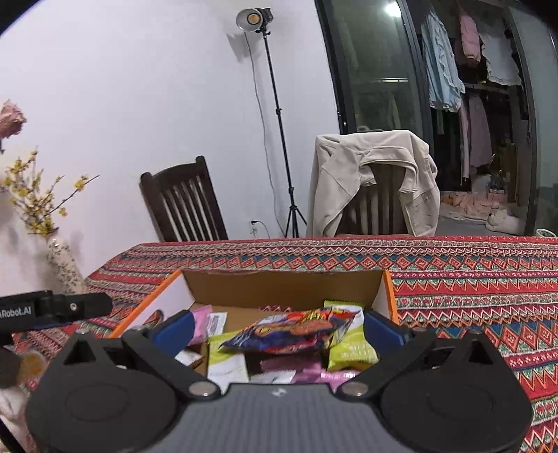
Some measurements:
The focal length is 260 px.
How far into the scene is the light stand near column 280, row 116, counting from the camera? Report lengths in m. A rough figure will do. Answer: 1.58 metres.
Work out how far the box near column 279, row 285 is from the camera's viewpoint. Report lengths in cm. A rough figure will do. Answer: 38 centimetres.
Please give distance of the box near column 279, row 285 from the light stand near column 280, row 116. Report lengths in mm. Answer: 1536 millimetres.
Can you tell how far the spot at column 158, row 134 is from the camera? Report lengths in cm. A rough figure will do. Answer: 88 centimetres.
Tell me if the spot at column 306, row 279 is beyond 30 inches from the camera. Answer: No.
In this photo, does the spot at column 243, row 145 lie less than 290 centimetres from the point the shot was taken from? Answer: Yes.
